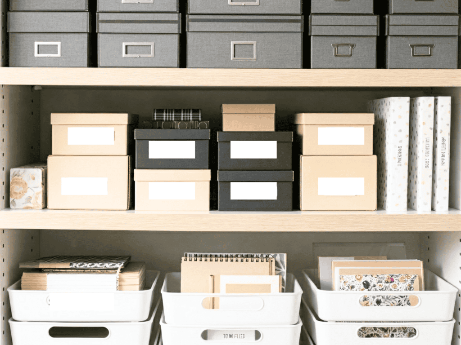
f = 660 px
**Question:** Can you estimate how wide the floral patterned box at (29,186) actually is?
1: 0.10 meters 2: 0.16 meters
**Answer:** 1: 0.10 meters

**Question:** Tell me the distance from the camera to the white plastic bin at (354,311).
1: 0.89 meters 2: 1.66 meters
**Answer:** 2: 1.66 meters

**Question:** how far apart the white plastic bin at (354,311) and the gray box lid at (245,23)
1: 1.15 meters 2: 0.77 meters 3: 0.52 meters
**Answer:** 2: 0.77 meters

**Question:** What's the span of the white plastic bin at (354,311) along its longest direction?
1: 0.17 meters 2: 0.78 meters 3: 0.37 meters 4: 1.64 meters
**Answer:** 3: 0.37 meters

